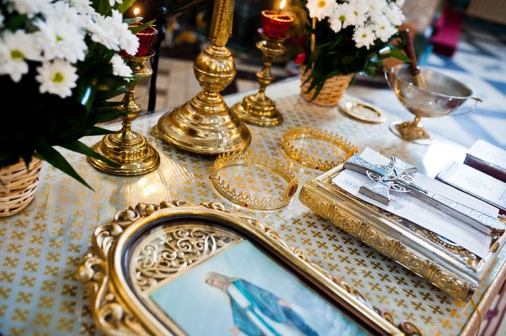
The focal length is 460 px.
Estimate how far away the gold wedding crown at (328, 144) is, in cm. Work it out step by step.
Opposite edges: (283, 134), (358, 151)
Actual size ≈ 20.2 cm
Size in pixels = √((358 - 283)² + (151 - 134)²) = 77 px
Depth = focal length × actual size / size in pixels = 460 × 20.2 / 77 = 120.7 cm
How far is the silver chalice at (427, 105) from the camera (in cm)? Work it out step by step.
Opposite edges: (398, 99), (482, 100)
Actual size ≈ 25.8 cm
Size in pixels = √((482 - 398)² + (100 - 99)²) = 84 px
Depth = focal length × actual size / size in pixels = 460 × 25.8 / 84 = 141.3 cm
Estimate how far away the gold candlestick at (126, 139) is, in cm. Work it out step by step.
Opposite edges: (130, 57), (137, 175)
Actual size ≈ 25.1 cm
Size in pixels = √((137 - 130)² + (175 - 57)²) = 118 px
Depth = focal length × actual size / size in pixels = 460 × 25.1 / 118 = 97.8 cm
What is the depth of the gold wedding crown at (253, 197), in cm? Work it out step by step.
Opposite edges: (210, 169), (295, 193)
Actual size ≈ 18.8 cm
Size in pixels = √((295 - 210)² + (193 - 169)²) = 88 px
Depth = focal length × actual size / size in pixels = 460 × 18.8 / 88 = 98.3 cm
